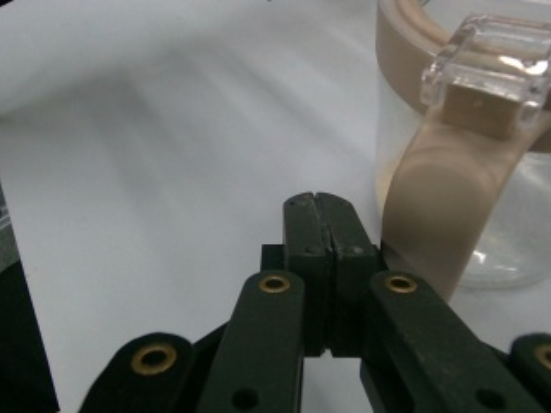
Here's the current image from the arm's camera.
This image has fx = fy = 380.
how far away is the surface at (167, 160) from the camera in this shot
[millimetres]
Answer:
The depth is 208 mm.
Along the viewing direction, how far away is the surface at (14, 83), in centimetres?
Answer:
About 29.1 cm from the camera.
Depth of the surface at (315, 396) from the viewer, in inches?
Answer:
About 5.0 in.
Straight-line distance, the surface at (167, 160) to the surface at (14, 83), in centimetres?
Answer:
Roughly 17.8 cm in a straight line.
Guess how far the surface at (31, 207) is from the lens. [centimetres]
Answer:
It's roughly 21.2 cm from the lens.
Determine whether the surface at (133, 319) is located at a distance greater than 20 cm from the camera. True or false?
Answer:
False
